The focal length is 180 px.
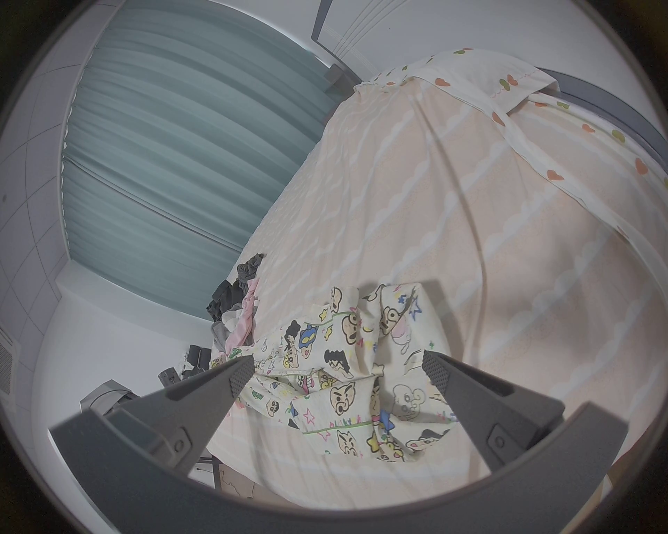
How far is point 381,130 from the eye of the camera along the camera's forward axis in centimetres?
25.1

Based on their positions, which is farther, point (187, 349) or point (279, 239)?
point (187, 349)

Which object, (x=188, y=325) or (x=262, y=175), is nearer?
(x=262, y=175)

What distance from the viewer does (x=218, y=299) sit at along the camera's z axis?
0.698 m

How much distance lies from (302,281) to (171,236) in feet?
6.061

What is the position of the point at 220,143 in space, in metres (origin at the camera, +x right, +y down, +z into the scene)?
(-0.846, -0.923, 1.038)

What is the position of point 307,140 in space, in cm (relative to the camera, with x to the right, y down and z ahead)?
(-20.2, -96.2, 119.0)

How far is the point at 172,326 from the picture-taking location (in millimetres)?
1958

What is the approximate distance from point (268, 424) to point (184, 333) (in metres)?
2.702

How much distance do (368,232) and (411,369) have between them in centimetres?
20.8

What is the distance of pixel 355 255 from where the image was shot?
0.306 meters

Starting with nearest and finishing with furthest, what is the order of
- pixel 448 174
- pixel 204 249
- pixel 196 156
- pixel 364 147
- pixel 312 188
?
pixel 448 174 → pixel 364 147 → pixel 312 188 → pixel 196 156 → pixel 204 249

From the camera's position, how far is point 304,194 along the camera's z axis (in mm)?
711

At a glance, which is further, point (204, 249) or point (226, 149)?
point (204, 249)

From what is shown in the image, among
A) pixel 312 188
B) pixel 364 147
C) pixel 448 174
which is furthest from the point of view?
pixel 312 188

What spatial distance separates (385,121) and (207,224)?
1744 mm

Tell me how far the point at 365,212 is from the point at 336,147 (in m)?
0.318

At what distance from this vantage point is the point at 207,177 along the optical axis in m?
1.177

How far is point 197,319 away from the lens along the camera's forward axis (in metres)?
2.291

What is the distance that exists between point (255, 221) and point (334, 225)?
1.402 metres

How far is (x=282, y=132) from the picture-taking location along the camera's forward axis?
1110 mm

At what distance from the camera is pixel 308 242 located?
0.487 metres

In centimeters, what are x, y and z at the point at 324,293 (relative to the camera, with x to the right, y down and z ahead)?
(-1.7, 4.9, 34.2)
